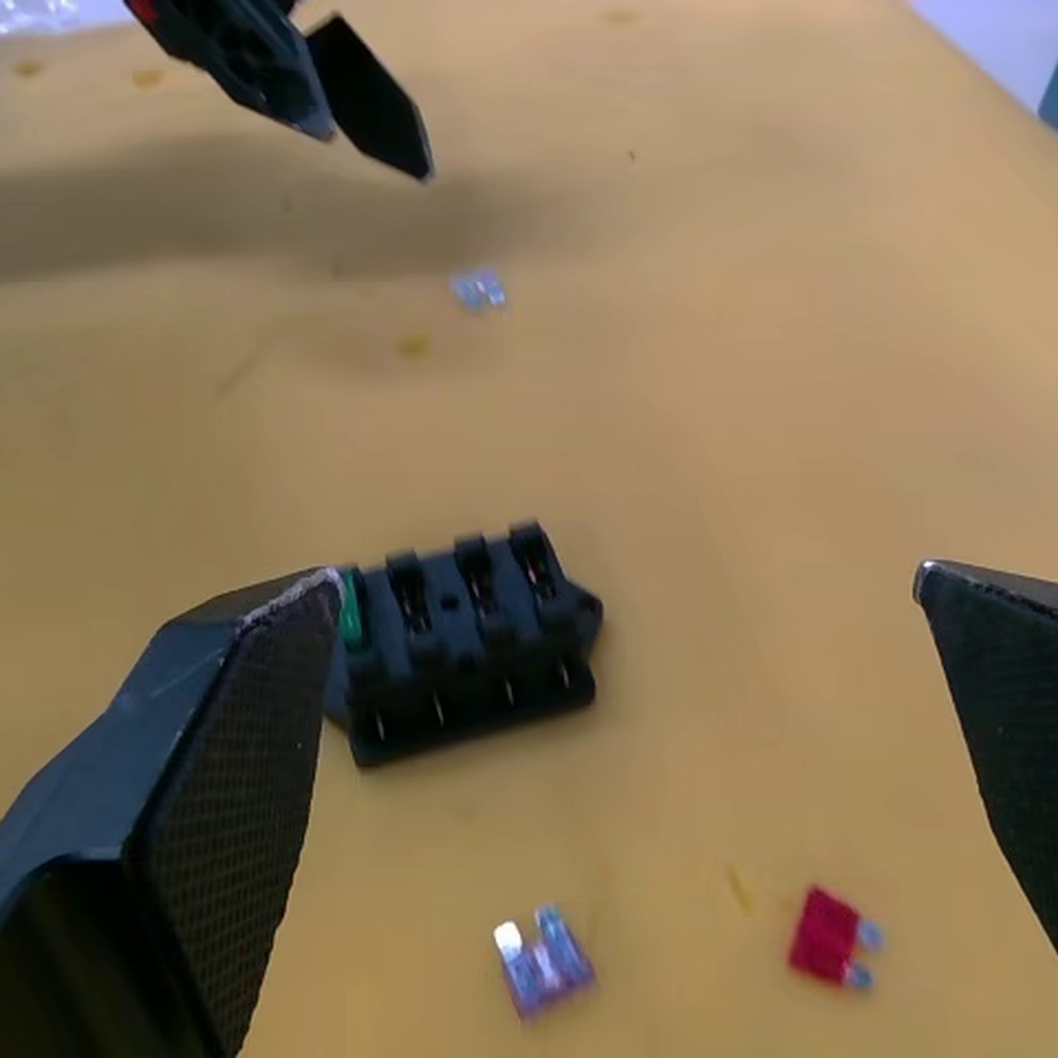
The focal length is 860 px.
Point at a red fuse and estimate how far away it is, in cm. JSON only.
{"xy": [832, 926], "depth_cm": 19.1}
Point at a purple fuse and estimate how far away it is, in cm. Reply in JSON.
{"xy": [547, 968], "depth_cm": 18.6}
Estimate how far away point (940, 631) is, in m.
0.101
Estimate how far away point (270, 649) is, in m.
0.078
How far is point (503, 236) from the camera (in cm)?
34.0
